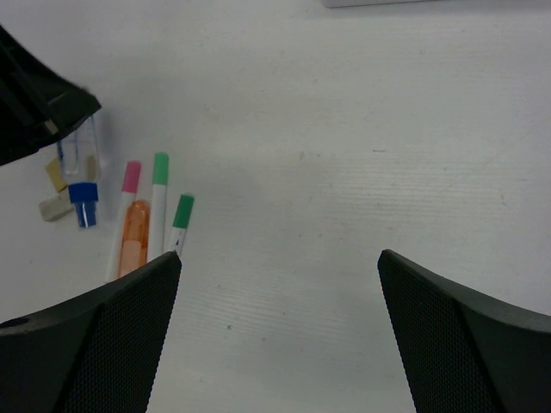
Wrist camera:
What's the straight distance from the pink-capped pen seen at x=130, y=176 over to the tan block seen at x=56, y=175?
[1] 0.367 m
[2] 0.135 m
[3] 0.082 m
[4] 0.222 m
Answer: 3
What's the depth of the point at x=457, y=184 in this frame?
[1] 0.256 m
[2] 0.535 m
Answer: 1
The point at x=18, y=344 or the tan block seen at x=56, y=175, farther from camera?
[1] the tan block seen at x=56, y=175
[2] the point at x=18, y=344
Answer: 1
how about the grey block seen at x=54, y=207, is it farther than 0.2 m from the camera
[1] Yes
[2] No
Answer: 1
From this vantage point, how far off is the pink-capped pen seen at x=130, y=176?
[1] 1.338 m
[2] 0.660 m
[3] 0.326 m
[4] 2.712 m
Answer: 3
